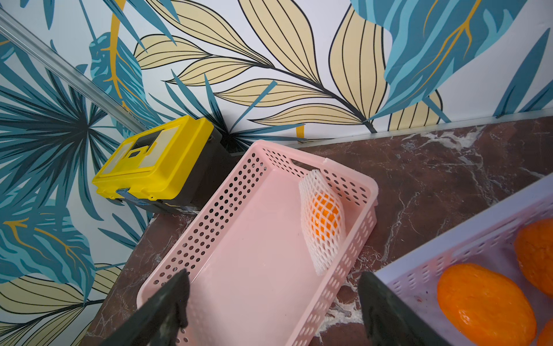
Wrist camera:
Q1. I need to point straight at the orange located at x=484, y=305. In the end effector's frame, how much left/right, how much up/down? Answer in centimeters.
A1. Right 18 centimeters and down 8 centimeters

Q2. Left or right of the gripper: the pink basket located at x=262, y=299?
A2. Left

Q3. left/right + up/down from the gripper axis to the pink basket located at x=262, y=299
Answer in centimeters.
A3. Left 2 centimeters and down 22 centimeters

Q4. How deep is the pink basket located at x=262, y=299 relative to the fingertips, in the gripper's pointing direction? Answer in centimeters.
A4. 13 centimeters

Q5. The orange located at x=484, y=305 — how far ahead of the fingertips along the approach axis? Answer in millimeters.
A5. 39 millimeters

